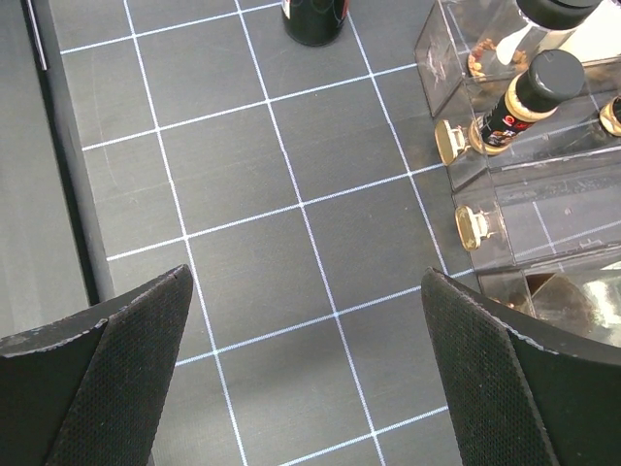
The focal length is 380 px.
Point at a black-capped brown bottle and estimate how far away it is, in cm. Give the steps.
Position in the image: (313, 21)
Edge pixels: (284, 23), (343, 23)
Apparent size = 343 - 284 = 59 px
Real size ~ 5.7 cm
Depth = focal length * real size / apparent size = 380 * 5.7 / 59 = 36.7 cm
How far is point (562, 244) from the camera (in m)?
0.360
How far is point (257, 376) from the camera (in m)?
0.322
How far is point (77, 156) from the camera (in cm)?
35.4
